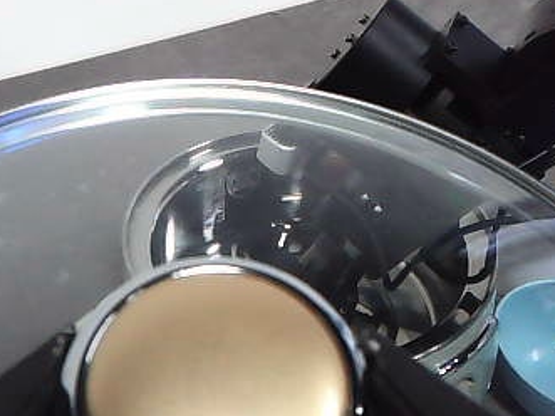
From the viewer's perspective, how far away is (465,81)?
0.404 m

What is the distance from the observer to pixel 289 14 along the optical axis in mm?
995

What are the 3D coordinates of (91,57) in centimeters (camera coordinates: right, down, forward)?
(-22.5, -18.2, 90.6)

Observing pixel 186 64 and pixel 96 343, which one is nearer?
pixel 96 343

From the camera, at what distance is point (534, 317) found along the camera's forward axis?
56.8cm

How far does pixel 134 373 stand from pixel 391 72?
0.327 metres

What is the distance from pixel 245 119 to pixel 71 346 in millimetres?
163

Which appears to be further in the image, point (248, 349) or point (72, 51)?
point (72, 51)

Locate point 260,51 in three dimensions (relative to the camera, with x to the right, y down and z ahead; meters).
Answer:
(-0.020, -0.191, 0.921)

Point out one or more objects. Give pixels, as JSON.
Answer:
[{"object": "steamer", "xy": [155, 210]}]

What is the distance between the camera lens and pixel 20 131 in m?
0.228

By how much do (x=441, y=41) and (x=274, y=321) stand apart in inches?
12.75

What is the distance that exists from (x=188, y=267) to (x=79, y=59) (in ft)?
2.749

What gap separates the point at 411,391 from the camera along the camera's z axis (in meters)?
0.106

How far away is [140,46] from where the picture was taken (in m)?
0.932

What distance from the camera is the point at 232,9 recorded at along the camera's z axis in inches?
38.37

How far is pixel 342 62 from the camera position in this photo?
0.417m

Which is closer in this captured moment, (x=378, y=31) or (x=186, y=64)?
(x=378, y=31)
